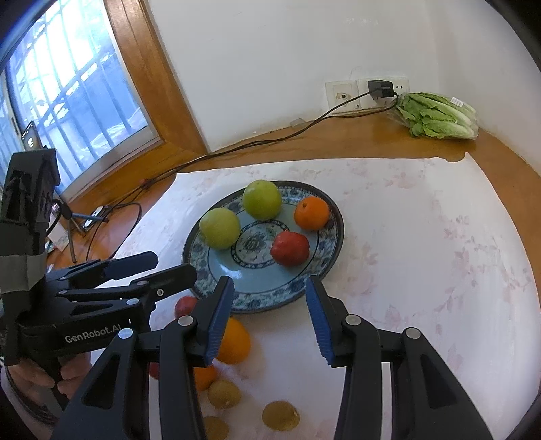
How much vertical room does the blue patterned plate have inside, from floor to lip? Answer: 1.5 cm
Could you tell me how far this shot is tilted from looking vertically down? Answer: 50 deg
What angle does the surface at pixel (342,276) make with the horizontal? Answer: 0 deg
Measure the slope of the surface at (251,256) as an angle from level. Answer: 1 deg
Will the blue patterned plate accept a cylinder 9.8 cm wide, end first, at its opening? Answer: yes
